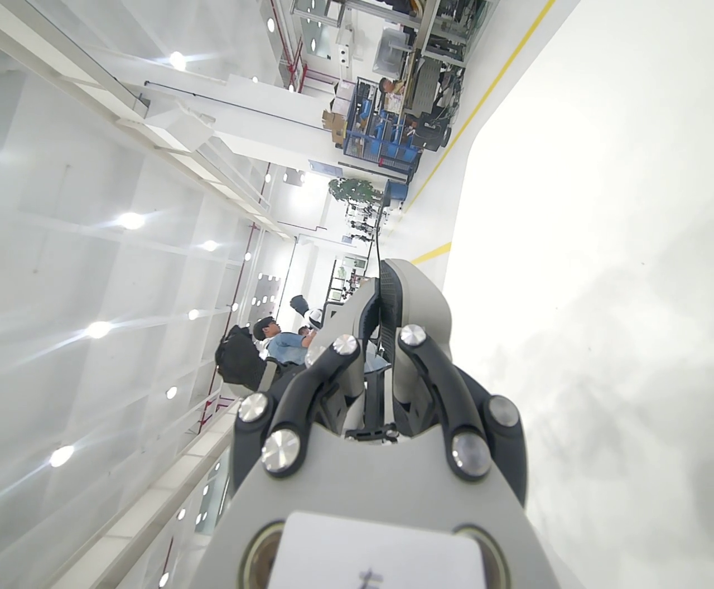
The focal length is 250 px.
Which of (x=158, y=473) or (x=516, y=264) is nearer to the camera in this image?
(x=516, y=264)

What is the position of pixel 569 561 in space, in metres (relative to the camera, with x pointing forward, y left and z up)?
(0.178, -0.139, -0.208)

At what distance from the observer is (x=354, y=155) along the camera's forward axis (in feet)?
16.231

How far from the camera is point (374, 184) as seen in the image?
5.678 m

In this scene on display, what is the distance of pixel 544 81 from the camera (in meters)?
0.355

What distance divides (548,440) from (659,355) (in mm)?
114

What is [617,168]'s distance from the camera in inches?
8.44

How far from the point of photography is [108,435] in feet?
12.887

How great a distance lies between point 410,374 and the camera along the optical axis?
0.085m

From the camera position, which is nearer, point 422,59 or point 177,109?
point 422,59

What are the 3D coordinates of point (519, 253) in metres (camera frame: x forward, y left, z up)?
(0.316, -0.180, 0.028)

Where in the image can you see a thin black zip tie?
(378, 246)

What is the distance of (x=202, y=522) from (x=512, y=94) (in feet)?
28.376

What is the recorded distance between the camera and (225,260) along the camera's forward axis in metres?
6.042

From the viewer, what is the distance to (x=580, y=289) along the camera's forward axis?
0.220 meters

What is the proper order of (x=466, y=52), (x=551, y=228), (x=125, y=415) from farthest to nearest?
1. (x=125, y=415)
2. (x=466, y=52)
3. (x=551, y=228)

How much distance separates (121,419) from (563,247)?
637.7 centimetres

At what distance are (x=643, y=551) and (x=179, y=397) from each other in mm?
7209
